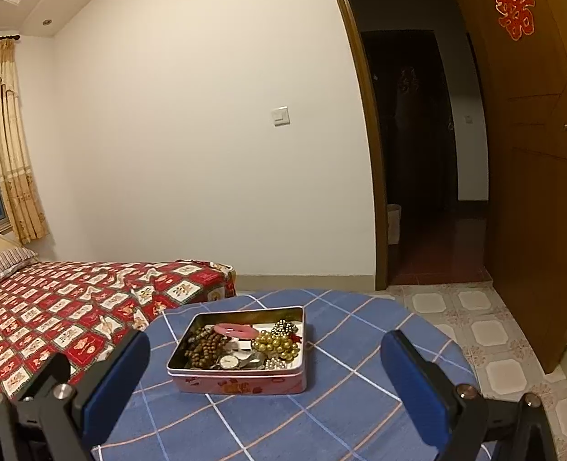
(1) At which pixel can you see the pink tin, and how far away, in centimetres?
Solution: [241, 381], 33 cm
(2) Which is closer to where the photo was taken from, the spot at pixel [305, 154] or the round table @ [270, 451]?
Solution: The round table @ [270, 451], it seems.
(3) Locate a small watch with one point.
Solution: [231, 361]
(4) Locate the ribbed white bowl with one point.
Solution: I can't find the ribbed white bowl in this picture.
